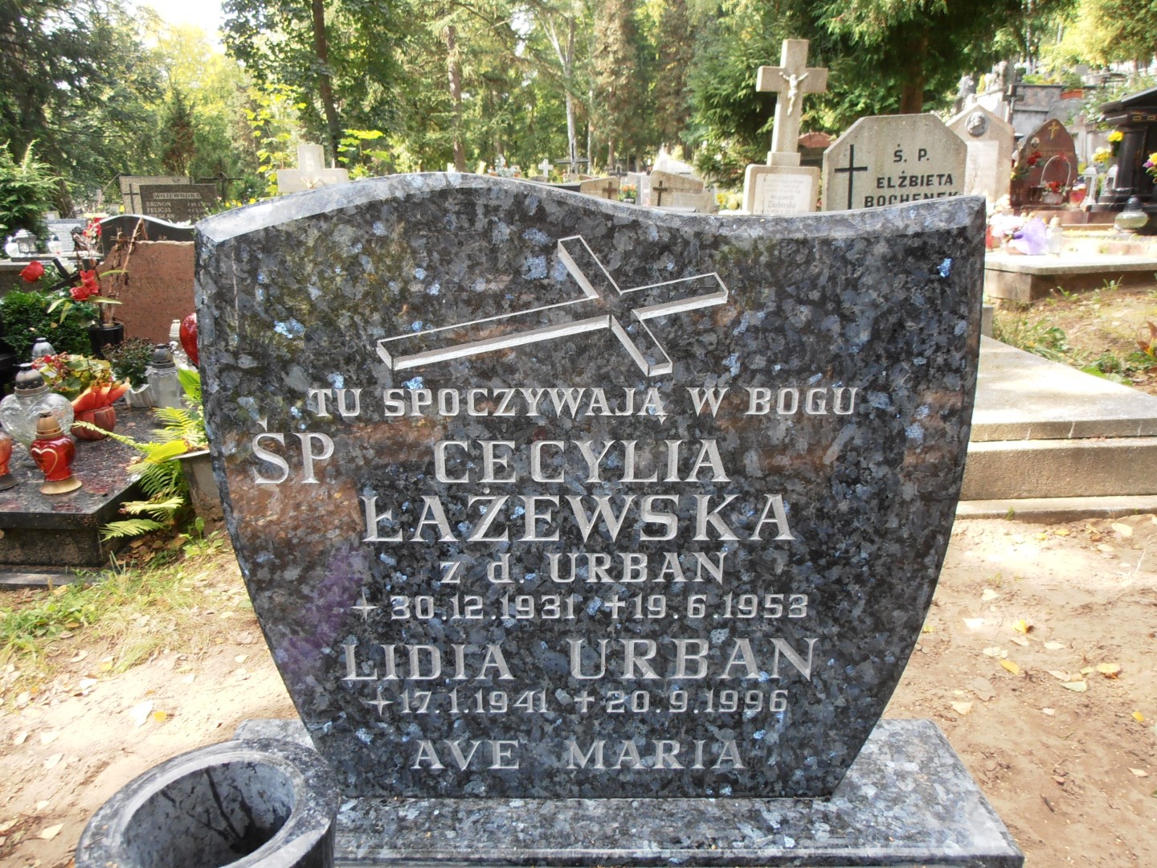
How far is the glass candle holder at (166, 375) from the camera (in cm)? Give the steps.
Edge pixels: (156, 345), (169, 407)
Real size ≈ 22.8 cm
Size in the image = √((169 - 156)² + (407 - 345)²) = 63 px
Focal length ≈ 800 px
Depth = focal length · real size / size in the image = 800 · 22.8 / 63 = 289.5 cm
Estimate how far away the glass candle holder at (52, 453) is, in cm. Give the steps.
Edge pixels: (46, 411), (60, 494)
Real size ≈ 21.6 cm
Size in the image = √((60 - 46)² + (494 - 411)²) = 84 px
Depth = focal length · real size / size in the image = 800 · 21.6 / 84 = 205.7 cm
